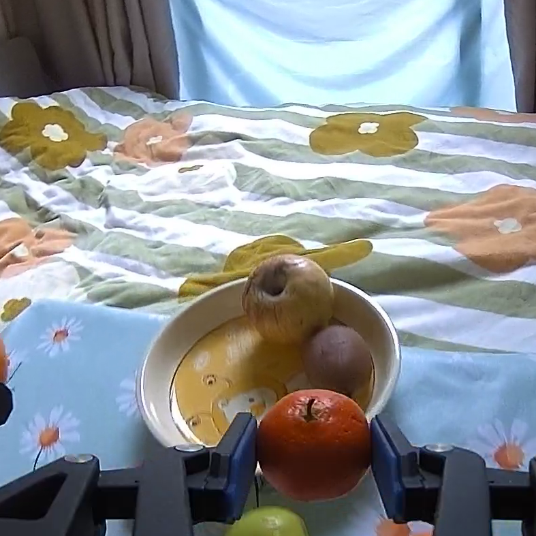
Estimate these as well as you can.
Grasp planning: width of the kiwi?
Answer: 1.9 inches
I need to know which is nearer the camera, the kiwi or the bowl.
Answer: the kiwi
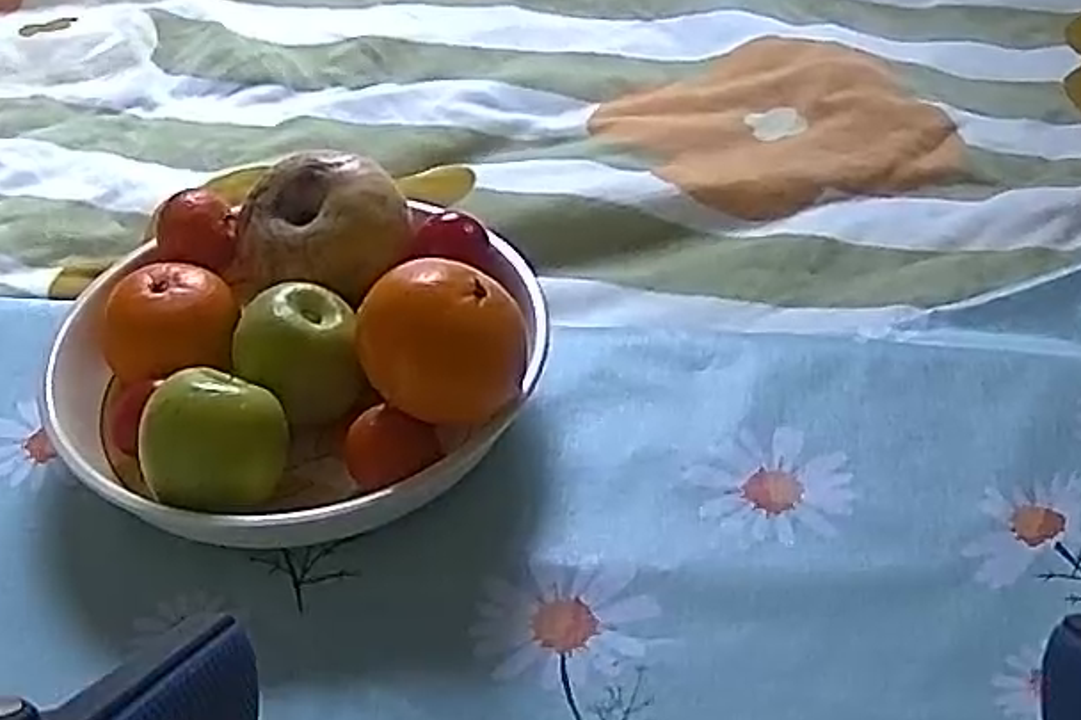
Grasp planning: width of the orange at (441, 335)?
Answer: 2.3 inches
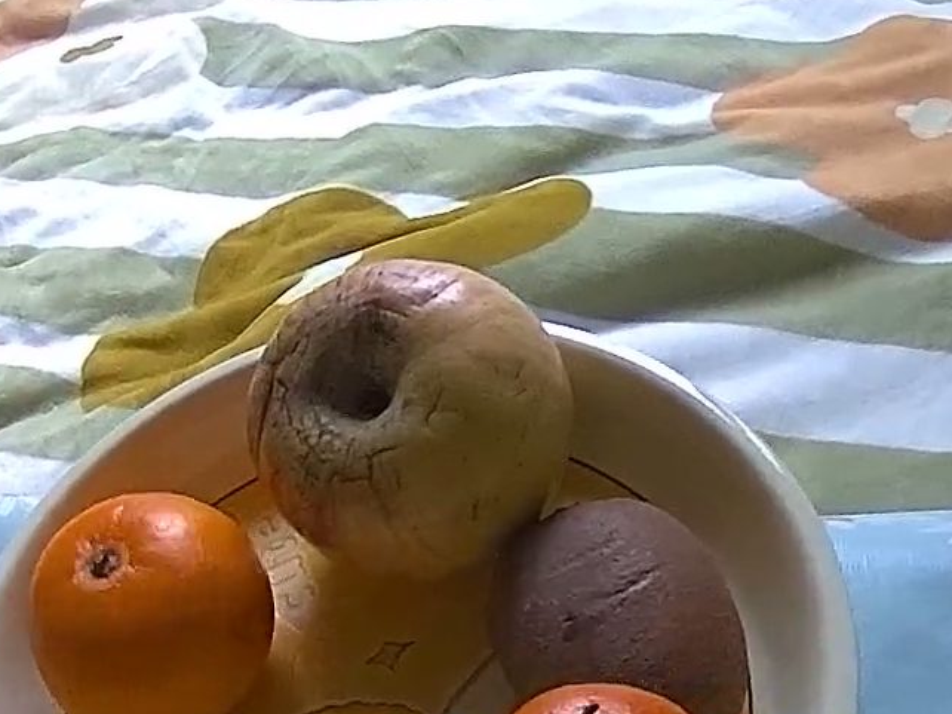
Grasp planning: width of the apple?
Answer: 2.7 inches
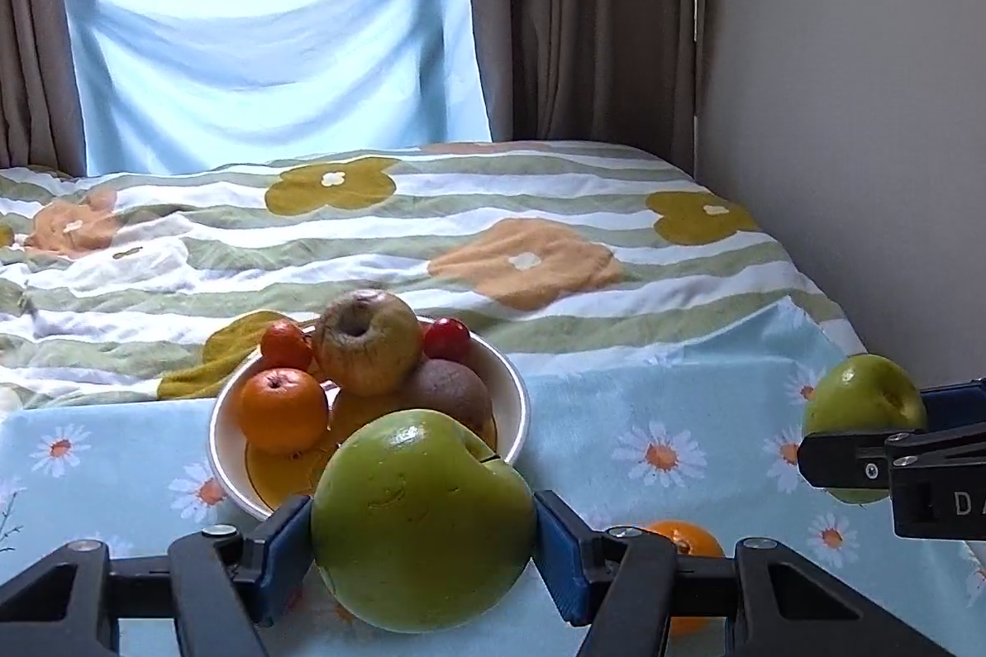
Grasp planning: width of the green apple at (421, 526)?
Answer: 1.9 inches
